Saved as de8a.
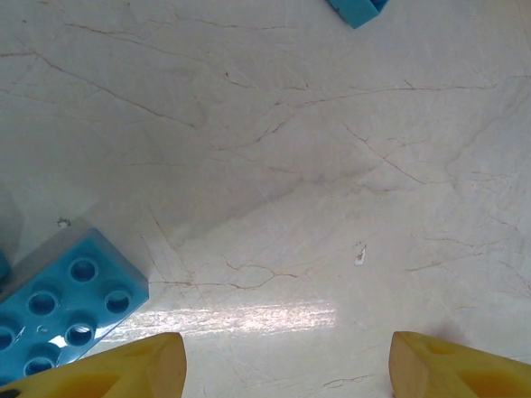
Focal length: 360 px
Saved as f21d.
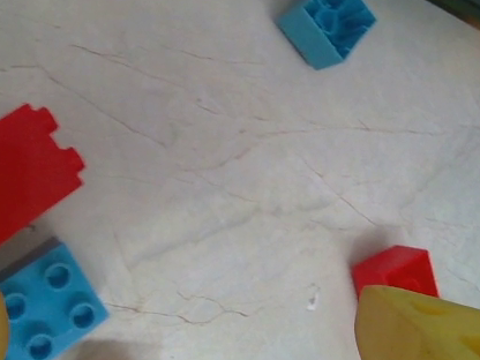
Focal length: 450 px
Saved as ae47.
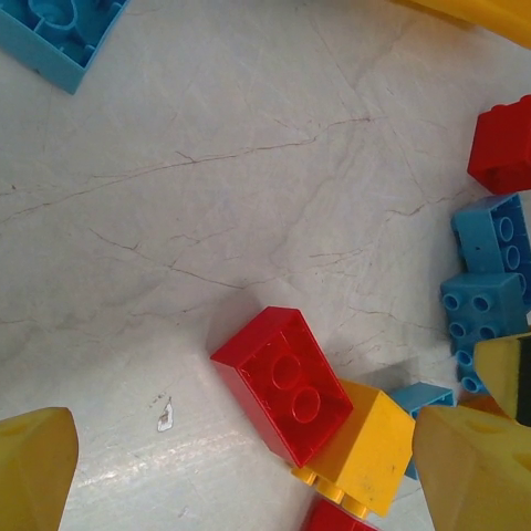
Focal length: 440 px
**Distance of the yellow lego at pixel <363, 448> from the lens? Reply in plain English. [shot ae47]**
The photo places the yellow lego at pixel <363, 448> at a depth of 15.8cm.

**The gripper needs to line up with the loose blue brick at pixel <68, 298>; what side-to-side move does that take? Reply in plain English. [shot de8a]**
Laterally, the loose blue brick at pixel <68, 298> lies away from the gripper tips by 7.5cm left.

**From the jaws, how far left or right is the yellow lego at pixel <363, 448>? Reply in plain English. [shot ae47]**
The left/right displacement of the yellow lego at pixel <363, 448> relative to the tool tip is 4.4cm right.

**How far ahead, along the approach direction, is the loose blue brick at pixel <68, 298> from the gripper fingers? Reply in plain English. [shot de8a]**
The forward distance from the fingertips along the gripper's pointing direction to the loose blue brick at pixel <68, 298> is 2.8cm.

